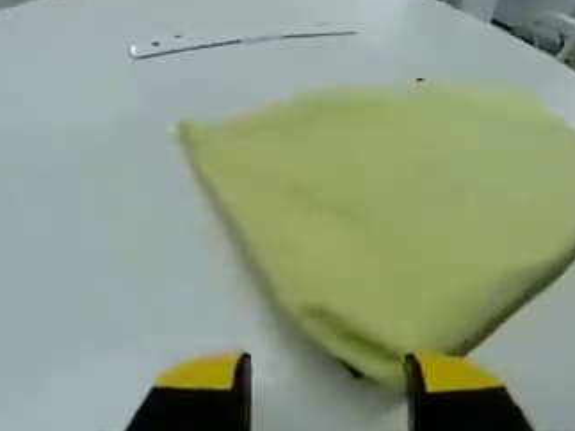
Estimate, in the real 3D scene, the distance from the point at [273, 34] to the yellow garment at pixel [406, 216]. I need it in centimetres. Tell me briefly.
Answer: They're about 32.6 centimeters apart.
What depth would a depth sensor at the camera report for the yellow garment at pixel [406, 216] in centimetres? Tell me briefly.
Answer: Depth: 20.6 centimeters.
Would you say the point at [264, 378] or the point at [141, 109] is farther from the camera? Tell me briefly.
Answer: The point at [141, 109] is the farther one.
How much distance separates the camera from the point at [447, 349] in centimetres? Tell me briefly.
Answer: Roughly 15.0 centimeters from the viewpoint.
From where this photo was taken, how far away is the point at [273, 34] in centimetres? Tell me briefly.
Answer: Approximately 42.6 centimeters.
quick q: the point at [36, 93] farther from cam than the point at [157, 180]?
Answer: yep
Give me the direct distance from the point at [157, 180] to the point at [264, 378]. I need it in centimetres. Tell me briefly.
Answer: About 13.7 centimeters apart.
